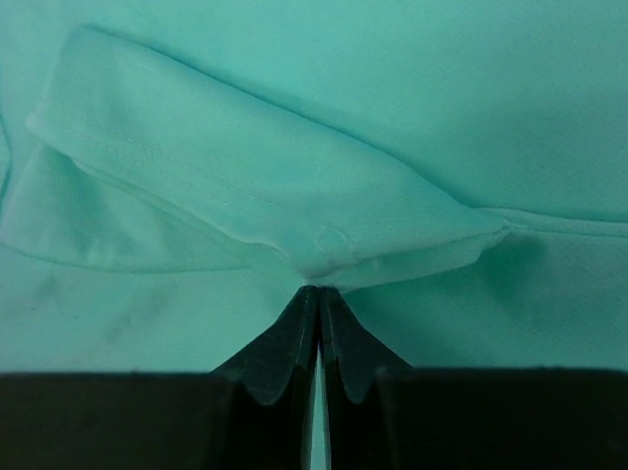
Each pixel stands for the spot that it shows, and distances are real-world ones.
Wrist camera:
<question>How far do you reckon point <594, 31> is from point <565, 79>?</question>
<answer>roughly 0.014 metres</answer>
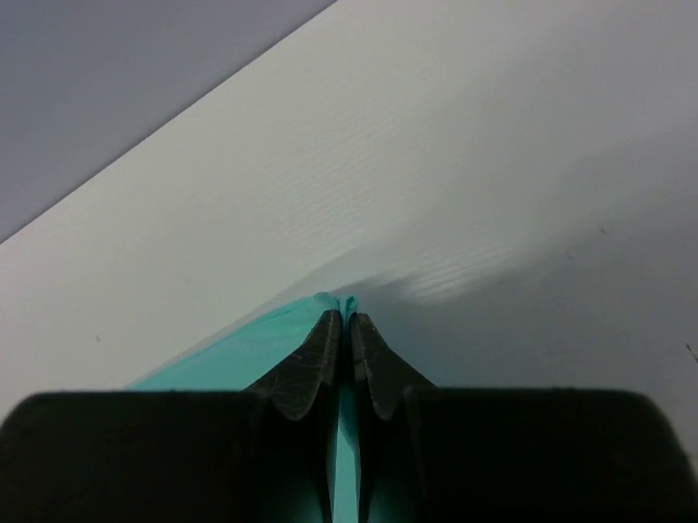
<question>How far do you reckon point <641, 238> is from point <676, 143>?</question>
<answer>roughly 0.030 metres</answer>
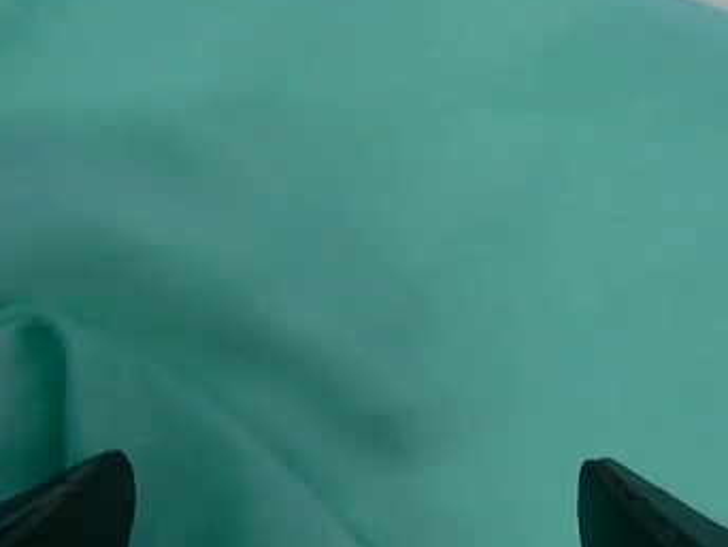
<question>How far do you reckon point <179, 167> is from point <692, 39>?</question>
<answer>roughly 0.146 metres</answer>
